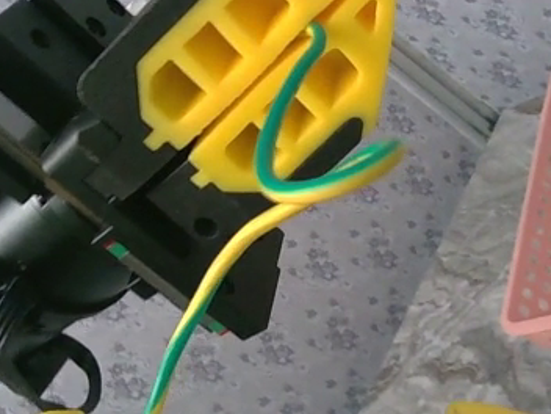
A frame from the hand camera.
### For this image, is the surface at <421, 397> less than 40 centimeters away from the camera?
No.

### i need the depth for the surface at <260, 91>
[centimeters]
12.9 centimeters.

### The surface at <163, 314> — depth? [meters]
0.672 meters.

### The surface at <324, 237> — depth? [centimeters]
76.1 centimeters.

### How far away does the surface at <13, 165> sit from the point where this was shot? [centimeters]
14.4 centimeters.

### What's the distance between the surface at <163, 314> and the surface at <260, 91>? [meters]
0.574 meters.

